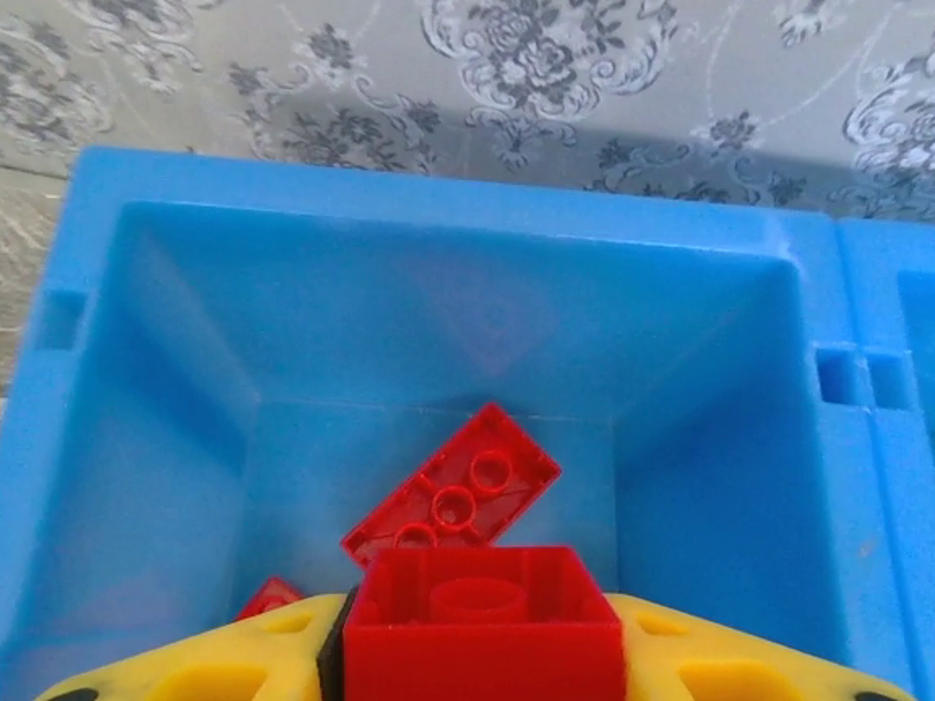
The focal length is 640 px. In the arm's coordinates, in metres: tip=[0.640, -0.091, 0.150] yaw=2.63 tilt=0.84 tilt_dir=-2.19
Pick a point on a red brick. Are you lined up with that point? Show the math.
Red brick: pixel (481, 672)
Where the gripper would land, going straight down: (473, 629)
Gap right in the picture ≈ -0.002 m
Gap up in the picture ≈ -0.005 m
Picture right, in the arm's axes = (cos(yaw), sin(yaw)) = (cos(2.63), sin(2.63)) = (-0.872, 0.490)
Picture up, in the arm's axes = (-sin(yaw), cos(yaw)) = (-0.490, -0.872)
Move = gap right * picture right + gap up * picture up = -0.002 * (-0.872, 0.490) + (-0.005) * (-0.490, -0.872) = (0.004, 0.003) m
Target = tip + move = (0.640, -0.091) + (0.004, 0.003) = (0.644, -0.088) m
Length of the move = sqrt(0.004^2 + 0.003^2) = 0.005 m
Lined up (within 0.02 m)? 0.005 < 0.02, so yes
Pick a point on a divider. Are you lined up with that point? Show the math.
Divider: pixel (846, 382)
Where the gripper would land, going straight down: (473, 629)
Gap right in the picture ≈ 0.071 m
Gap up in the picture ≈ 0.045 m
Picture right, in the arm's axes = (cos(yaw), sin(yaw)) = (cos(2.63), sin(2.63)) = (-0.872, 0.490)
Picture up, in the arm's axes = (-sin(yaw), cos(yaw)) = (-0.490, -0.872)
Move = gap right * picture right + gap up * picture up = 0.071 * (-0.872, 0.490) + 0.045 * (-0.490, -0.872) = (-0.084, -0.004) m
Target = tip + move = (0.640, -0.091) + (-0.084, -0.004) = (0.556, -0.095) m
Length of the move = sqrt((-0.084)^2 + (-0.004)^2) = 0.084 m
Lined up (within 0.02 m)? 0.084 >= 0.02, so no
